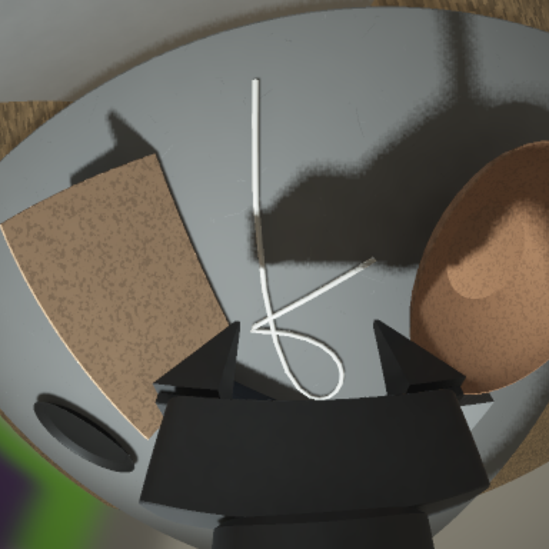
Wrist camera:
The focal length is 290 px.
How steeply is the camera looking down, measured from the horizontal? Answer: roughly 63 degrees
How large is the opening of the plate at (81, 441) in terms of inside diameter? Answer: roughly 7.3 inches
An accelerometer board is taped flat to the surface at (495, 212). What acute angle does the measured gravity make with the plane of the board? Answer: roughly 88 degrees
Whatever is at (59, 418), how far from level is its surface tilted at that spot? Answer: roughly 2 degrees
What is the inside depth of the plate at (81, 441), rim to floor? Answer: roughly 0.5 inches
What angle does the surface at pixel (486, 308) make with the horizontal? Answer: roughly 38 degrees
